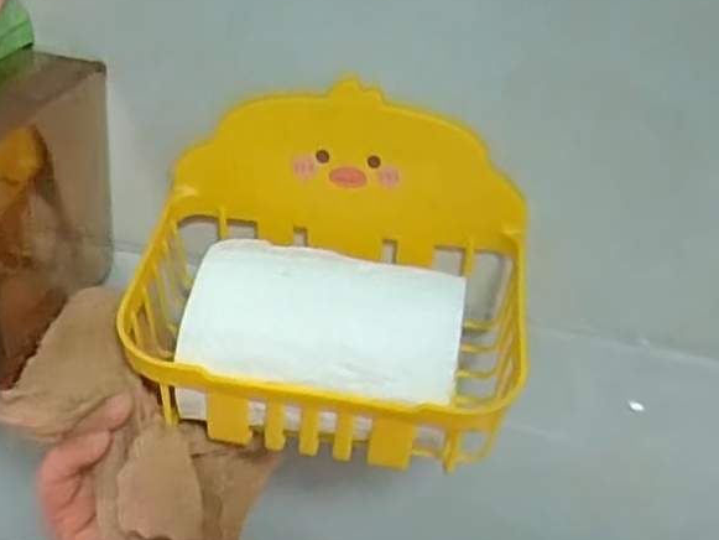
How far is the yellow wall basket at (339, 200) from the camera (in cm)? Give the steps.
Endpoints: (118, 312), (527, 312)
Physical size: about 19.5 cm
Size in the image = 527 - 118 = 409 px
Focal length: about 810 px
Depth = focal length * physical size / size in the image = 810 * 19.5 / 409 = 38.6 cm
